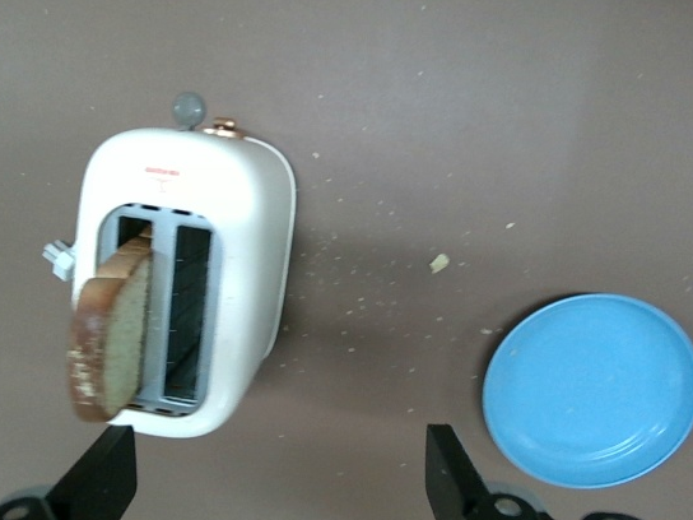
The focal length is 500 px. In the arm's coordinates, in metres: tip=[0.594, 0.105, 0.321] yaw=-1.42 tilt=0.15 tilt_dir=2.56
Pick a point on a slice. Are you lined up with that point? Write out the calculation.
Slice: pixel (106, 339)
Spot straight below the gripper: (337, 244)
Error right in the picture ≈ -0.121 m
Error up in the picture ≈ -0.013 m
Picture right, in the arm's axes = (cos(yaw), sin(yaw)) = (cos(-1.42), sin(-1.42)) = (0.150, -0.989)
Picture up, in the arm's axes = (-sin(yaw), cos(yaw)) = (0.989, 0.150)
Move = error right × picture right + error up × picture up = -0.121 × (0.150, -0.989) + (-0.013) × (0.989, 0.150) = (-0.031, 0.118) m
New position = tip + move = (0.594, 0.105) + (-0.031, 0.118) = (0.563, 0.223) m
Distance to move = √((-0.031)² + 0.118²) = 0.122 m
Lined up (within 0.02 m)? 0.122 ≥ 0.02, so no
